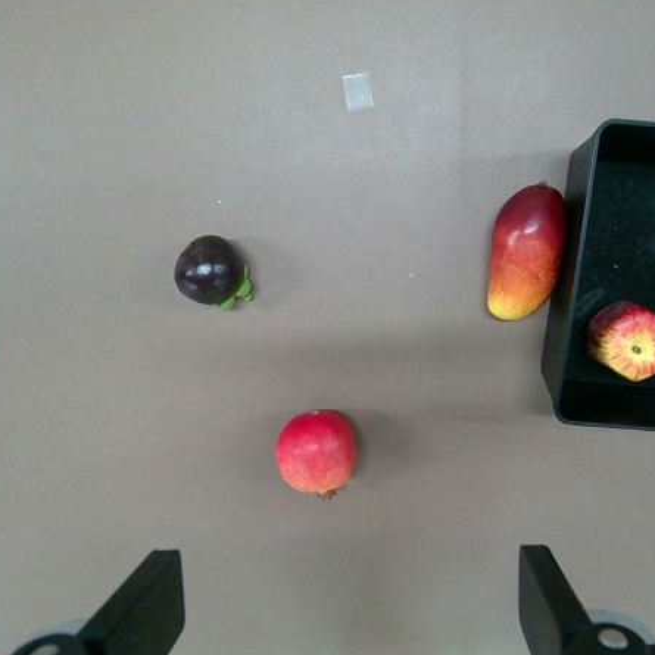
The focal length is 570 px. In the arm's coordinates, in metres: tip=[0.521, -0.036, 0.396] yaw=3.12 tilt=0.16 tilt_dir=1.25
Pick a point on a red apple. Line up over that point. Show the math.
Red apple: at (632, 339)
Where the gripper would land: (398, 309)
Error right in the picture ≈ 0.204 m
Error up in the picture ≈ -0.019 m
Picture right, in the arm's axes = (cos(yaw), sin(yaw)) = (cos(3.12), sin(3.12)) = (-1.000, 0.022)
Picture up, in the arm's axes = (-sin(yaw), cos(yaw)) = (-0.022, -1.000)
Move = error right * picture right + error up * picture up = 0.204 * (-1.000, 0.022) + (-0.019) * (-0.022, -1.000) = (-0.204, 0.023) m
Target = tip + move = (0.521, -0.036) + (-0.204, 0.023) = (0.317, -0.013) m
Distance to move = sqrt((-0.204)^2 + 0.023^2) = 0.205 m
Lined up before the move (within 0.02 m)? 0.205 >= 0.02, so no
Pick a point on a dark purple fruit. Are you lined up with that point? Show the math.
Dark purple fruit: at (211, 273)
Where the gripper would land: (398, 309)
Error right in the picture ≈ -0.161 m
Error up in the picture ≈ 0.044 m
Picture right, in the arm's axes = (cos(yaw), sin(yaw)) = (cos(3.12), sin(3.12)) = (-1.000, 0.022)
Picture up, in the arm's axes = (-sin(yaw), cos(yaw)) = (-0.022, -1.000)
Move = error right * picture right + error up * picture up = -0.161 * (-1.000, 0.022) + 0.044 * (-0.022, -1.000) = (0.160, -0.048) m
Target = tip + move = (0.521, -0.036) + (0.160, -0.048) = (0.681, -0.084) m
Distance to move = sqrt(0.160^2 + (-0.048)^2) = 0.167 m
Lined up (within 0.02 m)? 0.167 >= 0.02, so no
